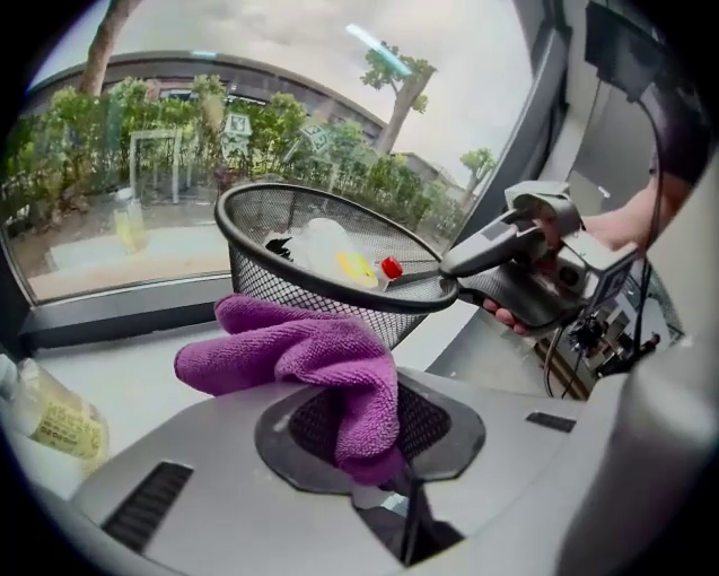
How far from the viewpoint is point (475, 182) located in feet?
2.176

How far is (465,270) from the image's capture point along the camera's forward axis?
0.440 feet

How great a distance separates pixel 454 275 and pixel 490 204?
0.934 m

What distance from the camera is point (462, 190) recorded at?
2.198 ft

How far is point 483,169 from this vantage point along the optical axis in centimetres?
62.0

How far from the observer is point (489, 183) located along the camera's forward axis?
67.2cm

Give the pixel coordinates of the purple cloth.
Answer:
[299,350]

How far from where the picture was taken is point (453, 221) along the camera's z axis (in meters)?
0.807

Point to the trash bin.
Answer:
(321, 300)

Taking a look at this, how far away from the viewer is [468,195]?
0.713 metres

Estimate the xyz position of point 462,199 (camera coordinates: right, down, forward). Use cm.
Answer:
(51.2, -44.4, 71.6)

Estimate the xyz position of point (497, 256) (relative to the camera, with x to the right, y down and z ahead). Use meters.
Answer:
(0.116, -0.026, 0.119)

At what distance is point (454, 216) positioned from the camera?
78.2 centimetres
